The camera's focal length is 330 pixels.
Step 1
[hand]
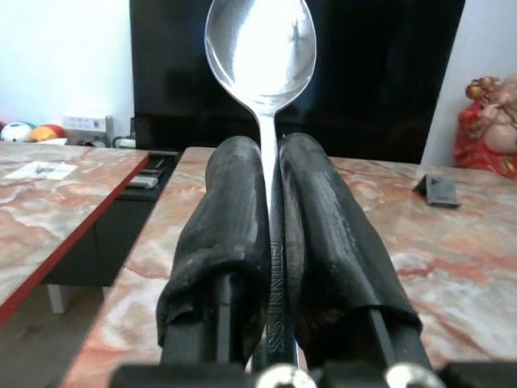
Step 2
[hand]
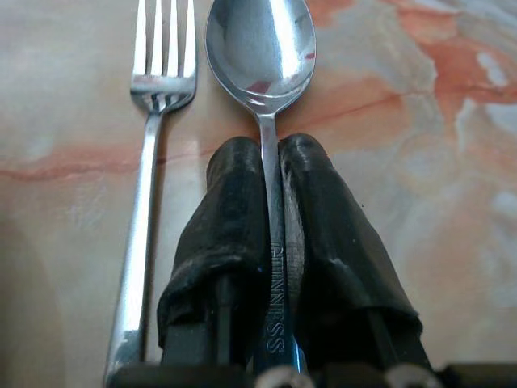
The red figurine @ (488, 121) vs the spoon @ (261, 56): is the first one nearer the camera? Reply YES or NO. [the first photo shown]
NO
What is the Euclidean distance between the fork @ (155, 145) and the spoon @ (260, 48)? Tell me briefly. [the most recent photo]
Looks like 58 mm.
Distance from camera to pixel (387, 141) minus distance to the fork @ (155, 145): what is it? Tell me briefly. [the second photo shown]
Around 22 mm, I think.
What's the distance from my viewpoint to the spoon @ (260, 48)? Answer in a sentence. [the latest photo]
The spoon @ (260, 48) sits about 128 mm away.
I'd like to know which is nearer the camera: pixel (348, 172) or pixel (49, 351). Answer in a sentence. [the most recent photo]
I'd say pixel (49, 351).
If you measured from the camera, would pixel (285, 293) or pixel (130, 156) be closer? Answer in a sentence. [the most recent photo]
Pretty sure it's pixel (285, 293).
